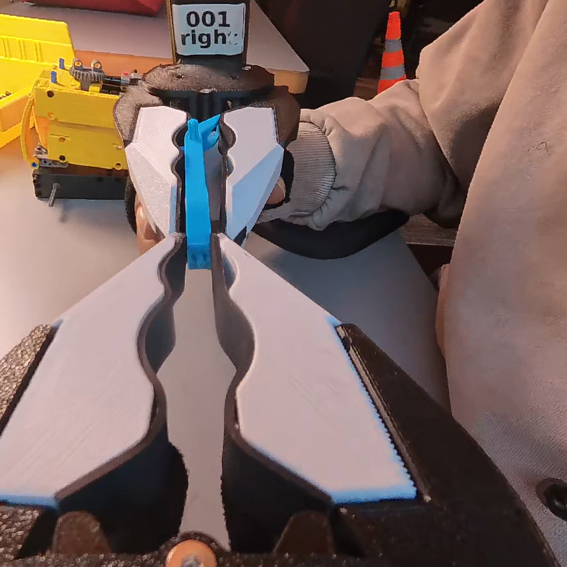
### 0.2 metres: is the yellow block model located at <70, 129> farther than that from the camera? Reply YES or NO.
YES

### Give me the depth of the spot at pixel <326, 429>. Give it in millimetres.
Approximately 76 millimetres

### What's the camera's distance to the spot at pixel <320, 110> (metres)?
Approximately 0.390 metres

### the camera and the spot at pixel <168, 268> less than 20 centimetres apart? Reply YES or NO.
YES

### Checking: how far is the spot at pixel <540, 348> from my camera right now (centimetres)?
Approximately 21.6 centimetres

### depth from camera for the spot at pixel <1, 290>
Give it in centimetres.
Approximately 27.7 centimetres

